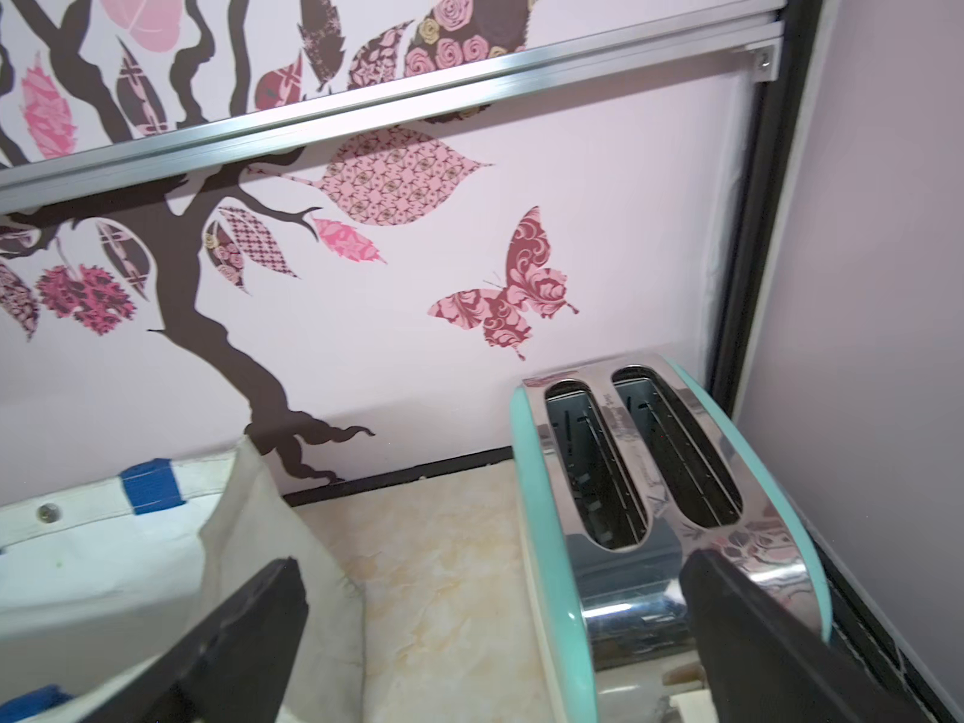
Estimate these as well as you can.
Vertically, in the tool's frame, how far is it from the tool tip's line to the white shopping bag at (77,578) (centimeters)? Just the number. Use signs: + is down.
21.4
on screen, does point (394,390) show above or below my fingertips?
above
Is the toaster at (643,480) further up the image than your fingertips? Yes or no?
yes
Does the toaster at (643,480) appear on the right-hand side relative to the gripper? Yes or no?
yes
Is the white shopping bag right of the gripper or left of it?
left
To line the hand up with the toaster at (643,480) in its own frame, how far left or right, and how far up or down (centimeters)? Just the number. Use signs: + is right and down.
(10.1, 11.3)
